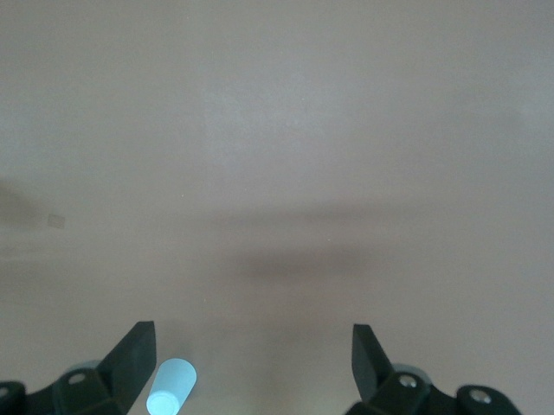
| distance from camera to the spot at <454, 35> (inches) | 21.5 |
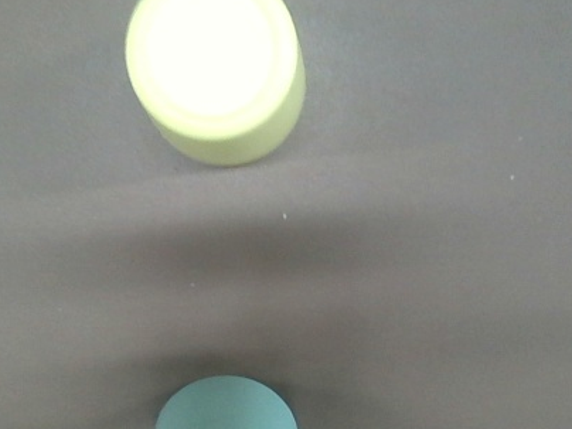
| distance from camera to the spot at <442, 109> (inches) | 10.5 |
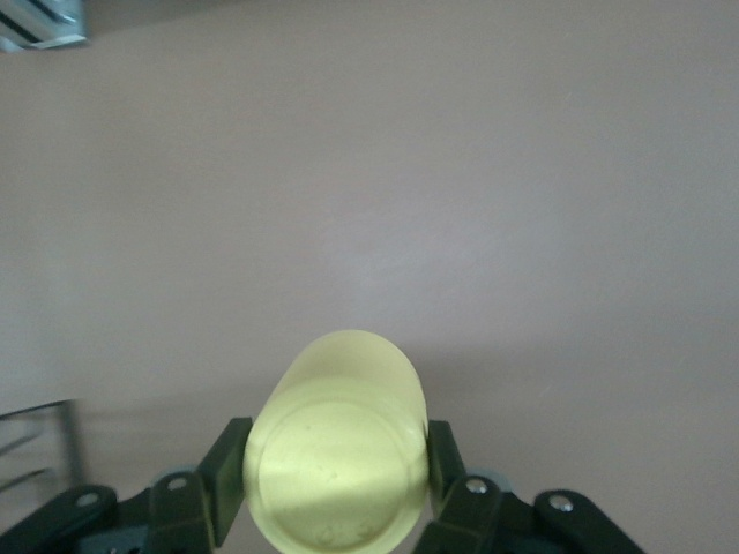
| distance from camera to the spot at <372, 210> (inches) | 14.9 |
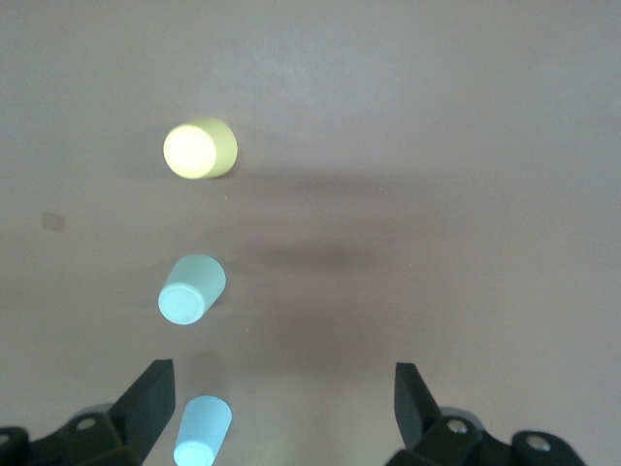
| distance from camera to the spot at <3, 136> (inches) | 18.7 |
